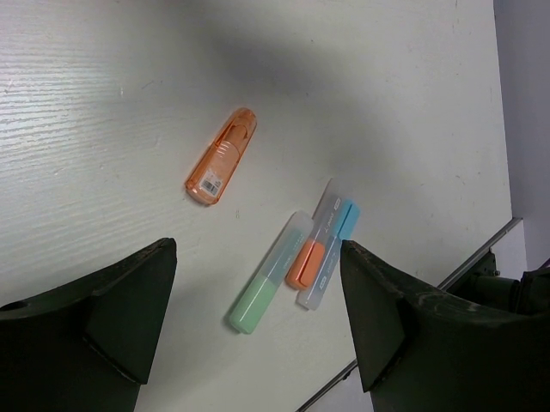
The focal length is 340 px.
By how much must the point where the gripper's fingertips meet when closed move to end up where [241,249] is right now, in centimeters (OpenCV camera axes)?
(-1.7, 1.6, 13.0)

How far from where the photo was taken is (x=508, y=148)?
27.55 inches

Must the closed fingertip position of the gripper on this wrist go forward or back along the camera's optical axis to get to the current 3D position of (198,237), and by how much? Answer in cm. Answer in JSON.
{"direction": "forward", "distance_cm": 10.6}

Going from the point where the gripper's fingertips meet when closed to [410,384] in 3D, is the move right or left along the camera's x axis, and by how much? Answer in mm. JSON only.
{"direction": "right", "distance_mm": 37}

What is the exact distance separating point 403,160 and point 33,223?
39.7 cm

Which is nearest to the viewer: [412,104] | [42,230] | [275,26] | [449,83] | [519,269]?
[42,230]

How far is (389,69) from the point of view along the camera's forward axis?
0.412 meters

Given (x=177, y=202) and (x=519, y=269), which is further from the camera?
(x=519, y=269)

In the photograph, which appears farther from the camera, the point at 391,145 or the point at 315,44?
the point at 391,145

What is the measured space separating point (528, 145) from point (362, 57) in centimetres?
51.6

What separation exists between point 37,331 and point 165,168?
7.36 inches

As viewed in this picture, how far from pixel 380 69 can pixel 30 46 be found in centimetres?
34.9

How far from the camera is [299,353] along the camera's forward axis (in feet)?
1.054

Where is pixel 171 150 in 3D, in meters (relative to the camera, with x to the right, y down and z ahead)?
(-0.070, -0.042, 0.243)

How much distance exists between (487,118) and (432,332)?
68.4 cm

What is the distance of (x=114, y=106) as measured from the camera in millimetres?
219

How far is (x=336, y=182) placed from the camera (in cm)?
34.7

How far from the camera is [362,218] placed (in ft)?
1.242

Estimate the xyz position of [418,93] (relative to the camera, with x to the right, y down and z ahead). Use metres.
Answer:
(0.205, -0.157, 0.456)

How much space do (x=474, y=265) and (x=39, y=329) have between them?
24.64 inches

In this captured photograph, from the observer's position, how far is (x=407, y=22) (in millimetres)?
438

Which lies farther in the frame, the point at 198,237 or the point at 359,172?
the point at 359,172

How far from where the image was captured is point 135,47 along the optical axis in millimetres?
226

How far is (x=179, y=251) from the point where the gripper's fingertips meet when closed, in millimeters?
115

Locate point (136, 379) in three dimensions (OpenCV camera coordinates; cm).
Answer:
(-4.3, 5.5, 10.8)

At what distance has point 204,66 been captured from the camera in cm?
25.8

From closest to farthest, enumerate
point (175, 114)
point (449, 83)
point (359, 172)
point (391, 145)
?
1. point (175, 114)
2. point (359, 172)
3. point (391, 145)
4. point (449, 83)
